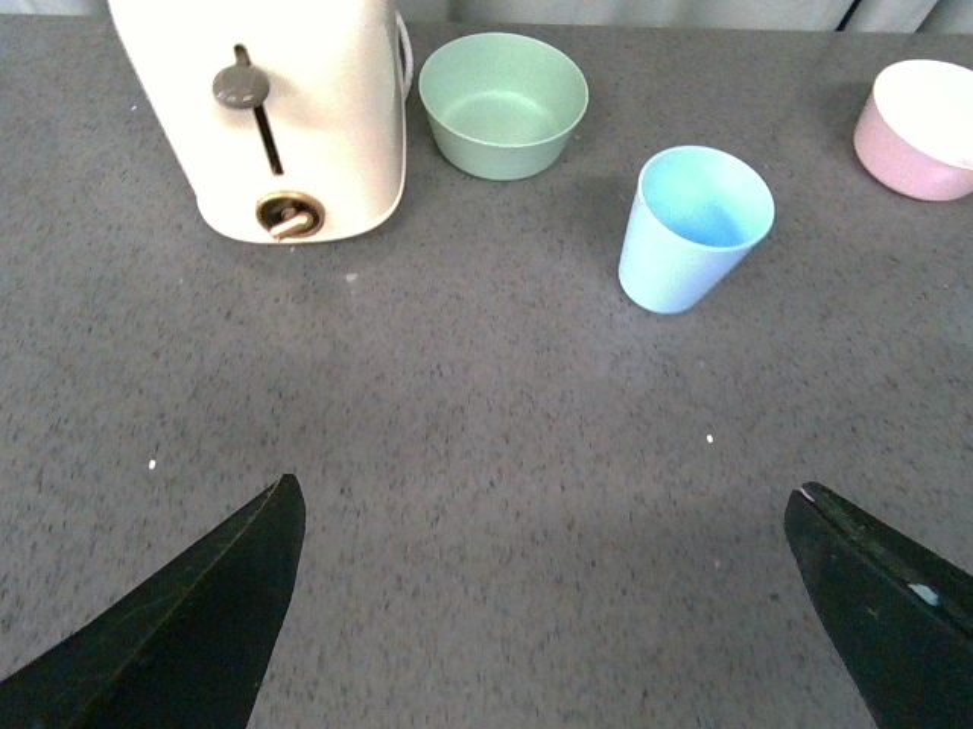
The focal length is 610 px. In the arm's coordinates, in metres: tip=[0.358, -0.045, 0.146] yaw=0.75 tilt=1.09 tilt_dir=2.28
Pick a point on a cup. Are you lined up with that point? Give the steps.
Cup: pixel (704, 205)
Where the gripper would land if lowered straight down: (454, 666)
Offset right in the image ≈ 0.140 m
Offset up in the image ≈ 0.253 m
Image right, in the arm's axes = (cos(yaw), sin(yaw)) = (cos(0.75), sin(0.75)) = (0.732, 0.682)
Image up, in the arm's axes = (-sin(yaw), cos(yaw)) = (-0.682, 0.732)
Move = offset right × image right + offset up × image up = 0.140 × (0.732, 0.682) + 0.253 × (-0.682, 0.732) = (-0.070, 0.281) m
New position = tip + move = (0.358, -0.045) + (-0.070, 0.281) = (0.288, 0.236) m
Length of the move = √((-0.070)² + 0.281²) = 0.290 m
Lined up (within 0.02 m)? 0.290 ≥ 0.02, so no
